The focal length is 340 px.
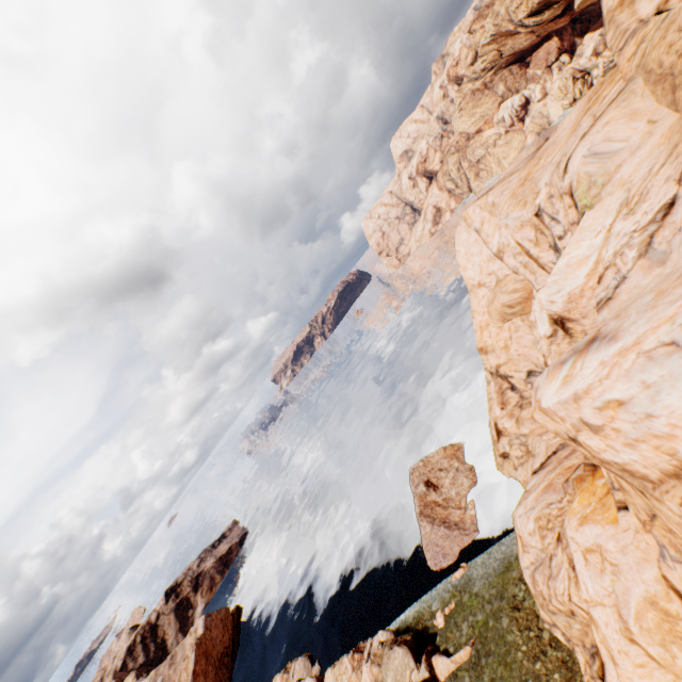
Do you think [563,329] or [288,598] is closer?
[563,329]

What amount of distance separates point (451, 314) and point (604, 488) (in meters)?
58.0

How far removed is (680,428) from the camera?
5664 millimetres

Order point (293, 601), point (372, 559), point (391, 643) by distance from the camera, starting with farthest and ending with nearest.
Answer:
point (293, 601)
point (372, 559)
point (391, 643)

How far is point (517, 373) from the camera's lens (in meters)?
33.6

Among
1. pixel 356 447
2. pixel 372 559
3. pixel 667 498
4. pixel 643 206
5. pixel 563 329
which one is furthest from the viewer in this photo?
pixel 356 447

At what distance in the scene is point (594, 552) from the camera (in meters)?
14.7

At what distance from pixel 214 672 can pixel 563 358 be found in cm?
6791

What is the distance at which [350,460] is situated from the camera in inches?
2628

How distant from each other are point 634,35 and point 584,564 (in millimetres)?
22768

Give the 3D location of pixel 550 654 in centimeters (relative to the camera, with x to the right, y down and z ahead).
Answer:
(1178, 1766, 1919)

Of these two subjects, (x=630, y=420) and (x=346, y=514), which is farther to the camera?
(x=346, y=514)

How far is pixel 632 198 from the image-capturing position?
41.5 ft

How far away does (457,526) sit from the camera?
1334 inches

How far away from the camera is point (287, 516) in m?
75.8

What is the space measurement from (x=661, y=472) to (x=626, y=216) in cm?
1031

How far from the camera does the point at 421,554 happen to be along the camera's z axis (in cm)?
3619

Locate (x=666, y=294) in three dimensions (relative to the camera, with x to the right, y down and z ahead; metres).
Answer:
(6.52, -0.93, 6.83)

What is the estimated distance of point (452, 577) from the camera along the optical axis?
1224 inches

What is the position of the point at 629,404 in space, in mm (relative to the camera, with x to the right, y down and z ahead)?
(5369, 1181, 6352)

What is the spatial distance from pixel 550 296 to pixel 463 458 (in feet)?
101

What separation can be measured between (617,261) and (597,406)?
7.84 m

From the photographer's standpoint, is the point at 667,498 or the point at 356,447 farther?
the point at 356,447
